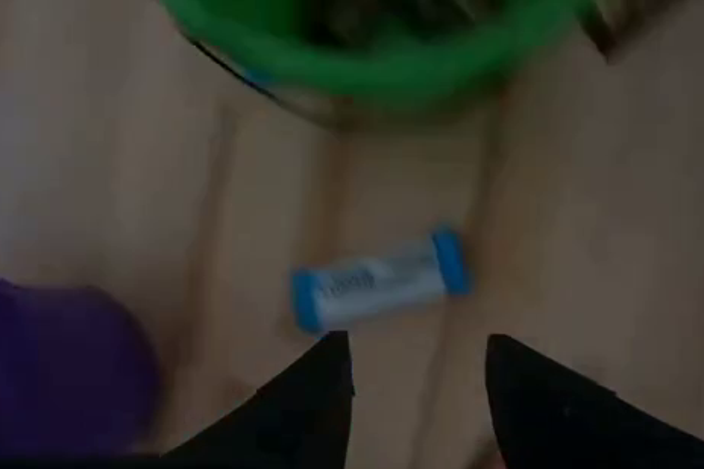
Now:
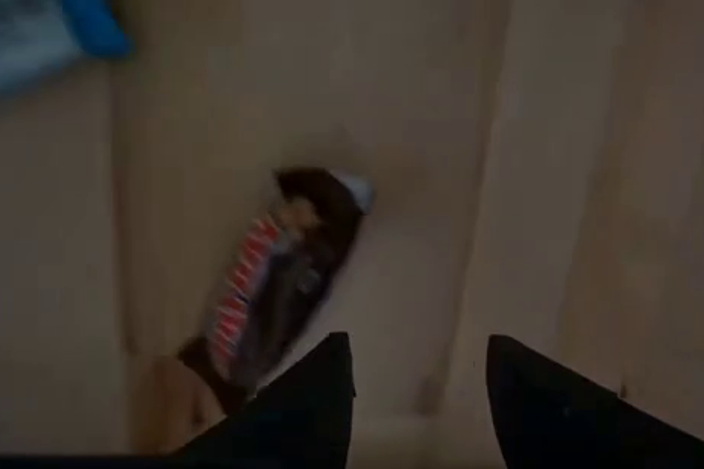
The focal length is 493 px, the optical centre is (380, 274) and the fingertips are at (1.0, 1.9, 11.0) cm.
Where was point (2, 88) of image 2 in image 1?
[393, 305]
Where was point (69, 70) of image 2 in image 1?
[432, 301]
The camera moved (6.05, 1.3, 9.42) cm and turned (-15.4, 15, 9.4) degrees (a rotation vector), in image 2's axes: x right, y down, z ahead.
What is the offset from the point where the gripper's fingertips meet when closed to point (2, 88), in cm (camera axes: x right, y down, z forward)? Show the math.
Match in image 1: (393, 305)
Lens distortion: small
Without the rotation = (393, 305) rotated by (15.4, -15, -9.4) degrees = (254, 178)
Disparity in x = 254 − 2 = 252 px
Pixels from centre = 254 − 380 = -126 px
Depth = (focal length × move right − pixels from centre × move ahead) ÷ disparity = (493 × 6.05 − (-126) × 9.42) ÷ 252 = (2982.65 − (-1186.92)) ÷ 252 = 4169.57 ÷ 252 = 16.5 cm
Right of the camera ≈ -12.9 cm
Down from the camera ≈ -6.3 cm
From the fingertips = (right, down, depth) − fingertips = (-12.9, -6.3, 16.5) − (1.0, 1.9, 11.0) = (-13.9, -8.2, 5.5) cm
Would the fingertips close on that exact spot? no
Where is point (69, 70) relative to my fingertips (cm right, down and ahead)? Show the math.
Match in image 1: (432, 301)
Lens distortion: small
Without the rotation = (432, 301) rotated by (15.4, -15, -9.4) degrees = (294, 168)
Disparity in x = 294 − 69 = 225 px
Pixels from centre = 294 − 380 = -86 px
Depth = (focal length × move right − pixels from centre × move ahead) ÷ disparity = (493 × 6.05 − (-86) × 9.42) ÷ 225 = (2982.65 − (-810.12)) ÷ 225 = 3792.77 ÷ 225 = 16.9 cm
Right of the camera ≈ -10.9 cm
Down from the camera ≈ -7.1 cm
From the fingertips = (right, down, depth) − fingertips = (-10.9, -7.1, 16.9) − (1.0, 1.9, 11.0) = (-11.9, -9.0, 5.9) cm
Would the fingertips close on that exact spot? no
